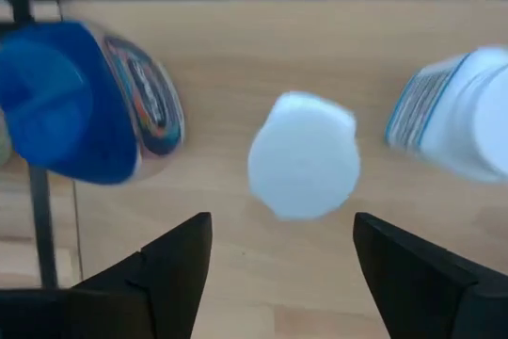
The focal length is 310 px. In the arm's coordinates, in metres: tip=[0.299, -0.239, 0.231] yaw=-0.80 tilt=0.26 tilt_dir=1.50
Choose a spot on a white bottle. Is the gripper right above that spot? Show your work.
White bottle: pixel (304, 156)
Spot straight below the gripper: (287, 220)
Error right in the picture ≈ 0.006 m
Error up in the picture ≈ 0.023 m
Picture right, in the arm's axes = (cos(yaw), sin(yaw)) = (cos(-0.80), sin(-0.80)) = (0.697, -0.717)
Picture up, in the arm's axes = (-sin(yaw), cos(yaw)) = (0.717, 0.697)
Move = error right × picture right + error up × picture up = 0.006 × (0.697, -0.717) + 0.023 × (0.717, 0.697) = (0.021, 0.012) m
Goal = tip + move = (0.299, -0.239) + (0.021, 0.012) = (0.320, -0.227) m
Length of the move = √(0.021² + 0.012²) = 0.024 m
Lined up (within 0.02 m)? 0.024 ≥ 0.02, so no
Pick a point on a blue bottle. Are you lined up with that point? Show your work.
Blue bottle: pixel (85, 92)
Spot straight below the gripper: (287, 220)
Error right in the picture ≈ -0.072 m
Error up in the picture ≈ 0.045 m
Picture right, in the arm's axes = (cos(yaw), sin(yaw)) = (cos(-0.80), sin(-0.80)) = (0.697, -0.717)
Picture up, in the arm's axes = (-sin(yaw), cos(yaw)) = (0.717, 0.697)
Move = error right × picture right + error up × picture up = -0.072 × (0.697, -0.717) + 0.045 × (0.717, 0.697) = (-0.018, 0.083) m
Goal = tip + move = (0.299, -0.239) + (-0.018, 0.083) = (0.281, -0.156) m
Length of the move = √((-0.018)² + 0.083²) = 0.085 m
Lined up (within 0.02 m)? 0.085 ≥ 0.02, so no
